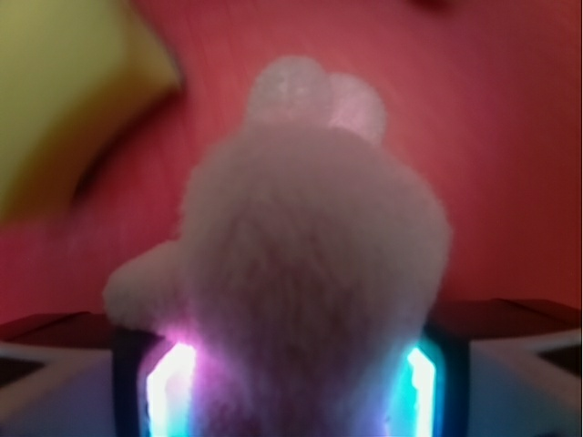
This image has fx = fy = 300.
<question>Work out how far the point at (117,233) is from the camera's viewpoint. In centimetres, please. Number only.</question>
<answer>9.3</answer>
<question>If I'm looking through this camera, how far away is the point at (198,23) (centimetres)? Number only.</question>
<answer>8.5</answer>
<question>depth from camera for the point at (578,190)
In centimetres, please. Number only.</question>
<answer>8.4</answer>
